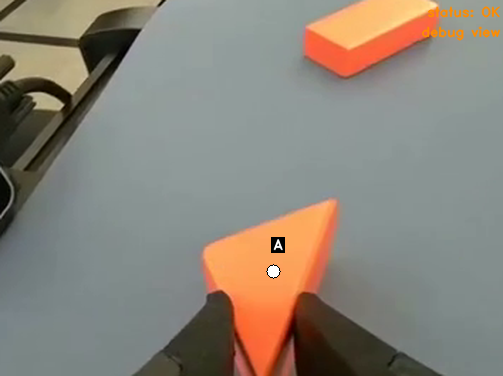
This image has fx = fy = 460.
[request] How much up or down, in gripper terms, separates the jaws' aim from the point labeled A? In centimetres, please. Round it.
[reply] up by 1 centimetre
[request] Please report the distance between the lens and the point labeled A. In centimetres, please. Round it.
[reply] 11 centimetres
